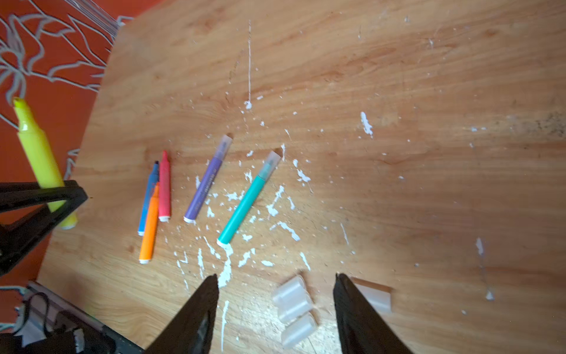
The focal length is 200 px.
<question>If the two objects switched spots, which would shift left in the camera's view, the blue pen at pixel x=154, y=177 or the green pen at pixel x=274, y=157?</question>
<answer>the green pen</answer>
<question>Packing a shelf left to right in the order shown in the photo, does the green pen at pixel x=274, y=157 go in before or after the blue pen at pixel x=154, y=177?</question>
<answer>after</answer>
<question>Would at least one of these be false in the camera view: 'the purple pen at pixel x=215, y=164 is left of the gripper', 'the gripper is right of the purple pen at pixel x=215, y=164'?</question>
<answer>no</answer>
